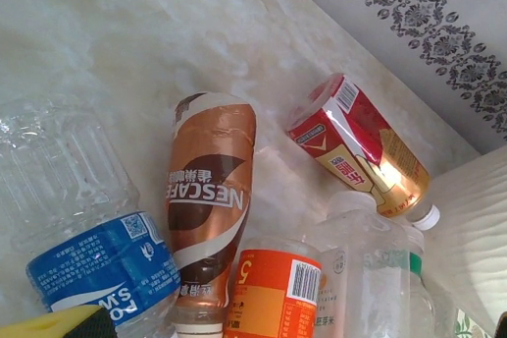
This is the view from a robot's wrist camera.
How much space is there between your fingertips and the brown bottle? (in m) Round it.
About 0.15 m
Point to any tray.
Not found
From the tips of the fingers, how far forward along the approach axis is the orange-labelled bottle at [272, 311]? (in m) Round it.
About 0.11 m
